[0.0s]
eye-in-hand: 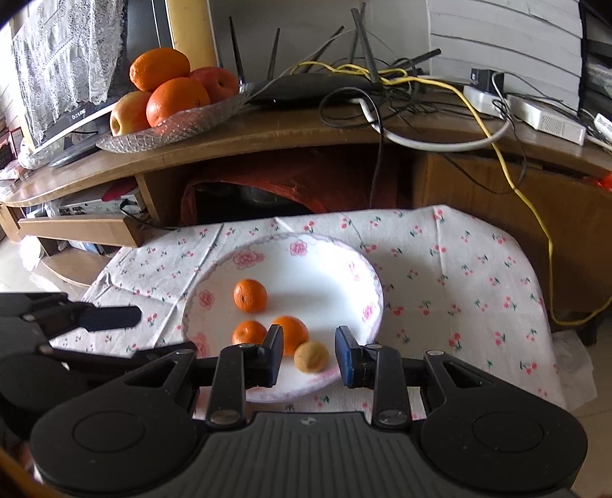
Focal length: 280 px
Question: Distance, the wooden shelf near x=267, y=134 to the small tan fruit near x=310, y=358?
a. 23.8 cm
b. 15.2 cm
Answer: a. 23.8 cm

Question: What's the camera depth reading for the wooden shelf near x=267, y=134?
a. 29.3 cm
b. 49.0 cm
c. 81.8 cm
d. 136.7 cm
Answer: a. 29.3 cm

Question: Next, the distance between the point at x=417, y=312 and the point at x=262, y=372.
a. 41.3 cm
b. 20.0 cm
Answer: b. 20.0 cm

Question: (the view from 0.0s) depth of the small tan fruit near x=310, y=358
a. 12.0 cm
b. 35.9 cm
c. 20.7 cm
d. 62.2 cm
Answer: c. 20.7 cm

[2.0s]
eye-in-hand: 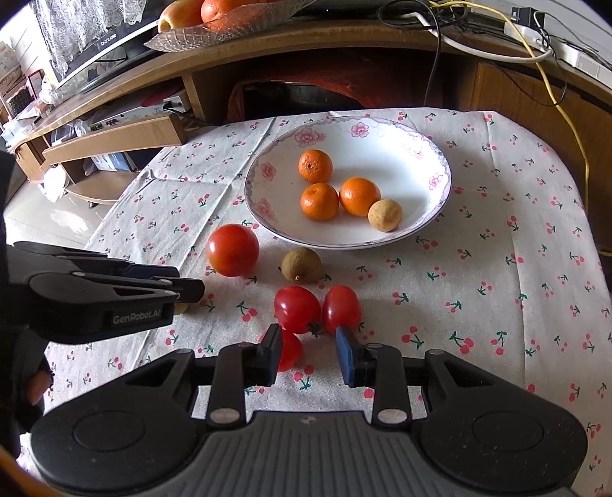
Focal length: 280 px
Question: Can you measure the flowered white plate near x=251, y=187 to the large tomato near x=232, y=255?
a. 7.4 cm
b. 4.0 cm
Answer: a. 7.4 cm

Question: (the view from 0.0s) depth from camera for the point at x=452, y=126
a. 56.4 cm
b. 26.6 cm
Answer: b. 26.6 cm

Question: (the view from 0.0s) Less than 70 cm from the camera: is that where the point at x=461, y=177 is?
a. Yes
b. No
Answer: a. Yes

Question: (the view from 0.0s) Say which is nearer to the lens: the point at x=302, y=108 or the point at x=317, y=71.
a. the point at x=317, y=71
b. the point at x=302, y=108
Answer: b. the point at x=302, y=108

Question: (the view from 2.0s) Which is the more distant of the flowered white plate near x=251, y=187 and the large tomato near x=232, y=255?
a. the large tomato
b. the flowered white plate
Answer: b. the flowered white plate

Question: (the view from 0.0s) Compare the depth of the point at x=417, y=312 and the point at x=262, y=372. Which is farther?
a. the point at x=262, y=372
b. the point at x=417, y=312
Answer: b. the point at x=417, y=312

